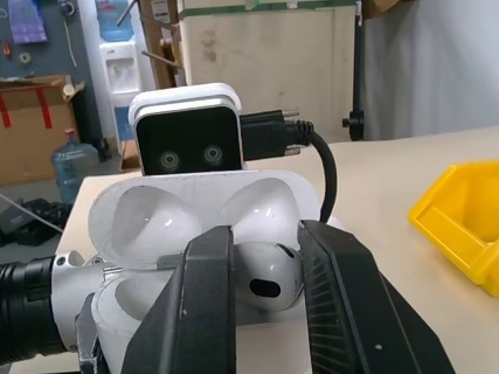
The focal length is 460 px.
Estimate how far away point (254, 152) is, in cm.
18.3
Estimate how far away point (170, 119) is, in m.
0.162
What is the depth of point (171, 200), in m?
0.134
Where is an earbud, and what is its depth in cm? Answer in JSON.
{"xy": [267, 267], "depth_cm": 10.1}
